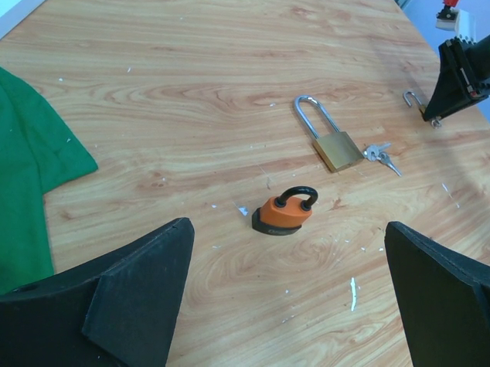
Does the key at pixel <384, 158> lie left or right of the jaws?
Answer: right
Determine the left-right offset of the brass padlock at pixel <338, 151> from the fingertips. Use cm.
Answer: 5.8 cm right
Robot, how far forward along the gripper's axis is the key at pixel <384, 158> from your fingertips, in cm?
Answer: 24.7 cm
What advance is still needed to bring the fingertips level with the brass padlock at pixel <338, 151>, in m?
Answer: 0.214 m
